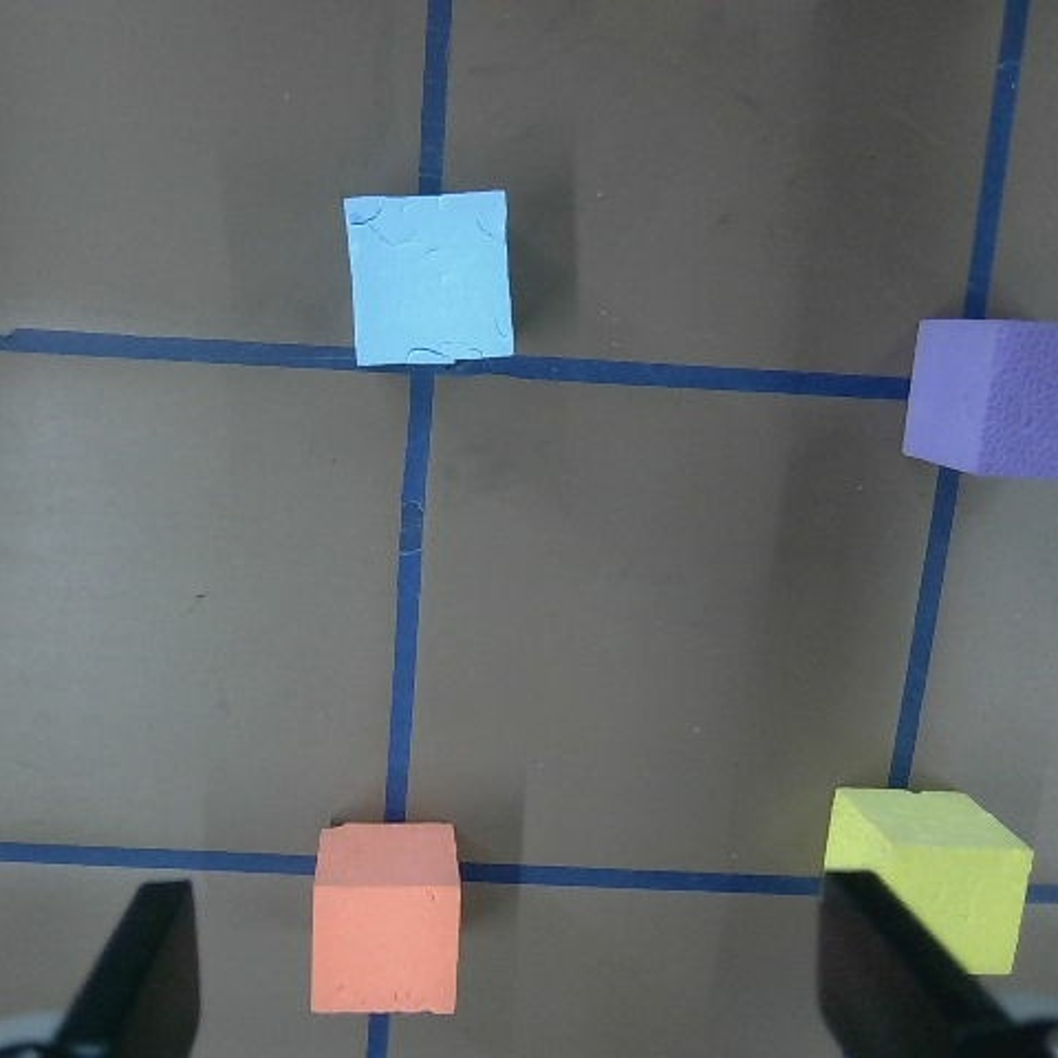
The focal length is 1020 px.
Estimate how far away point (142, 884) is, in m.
0.49
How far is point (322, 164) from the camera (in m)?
0.42
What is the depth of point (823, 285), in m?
0.44
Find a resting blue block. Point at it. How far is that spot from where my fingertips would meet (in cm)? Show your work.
Where the fingertips would meet: at (503, 905), depth ~ 16.0 cm
Resting blue block: at (428, 254), depth ~ 37.7 cm
Forward = object depth - fingertip depth = 37.7 - 16.0 = 21.7 cm
Right of the fingertips ~ -1.3 cm
Down from the fingertips ~ -15.9 cm
Total distance = sqrt(forward**2 + right**2 + down**2) = sqrt(21.7**2 + (-1.3)**2 + (-15.9)**2) = 26.9 cm
